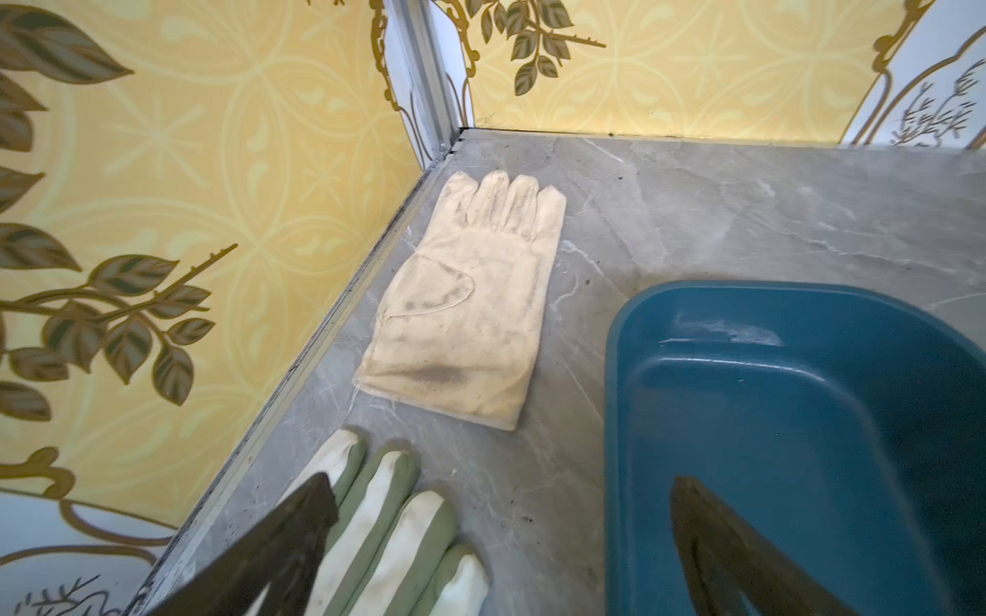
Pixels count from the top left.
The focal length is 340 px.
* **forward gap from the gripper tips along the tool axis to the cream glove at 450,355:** 16 cm.
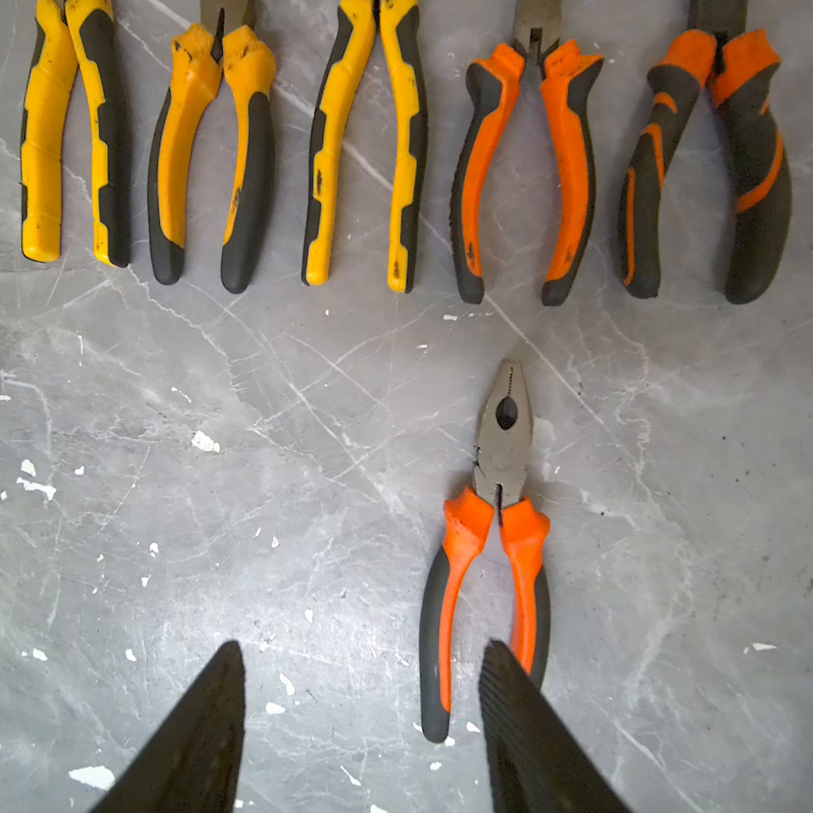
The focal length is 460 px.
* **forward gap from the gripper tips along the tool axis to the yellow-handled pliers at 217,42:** 19 cm.
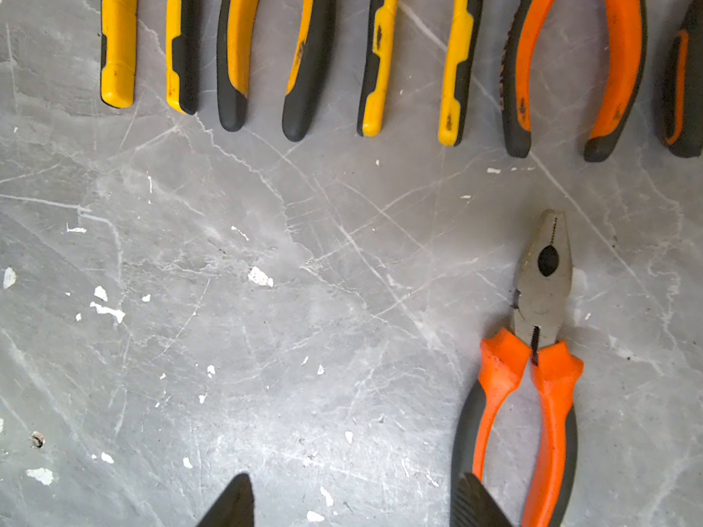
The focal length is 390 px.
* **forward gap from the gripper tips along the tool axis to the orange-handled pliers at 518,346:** 9 cm.
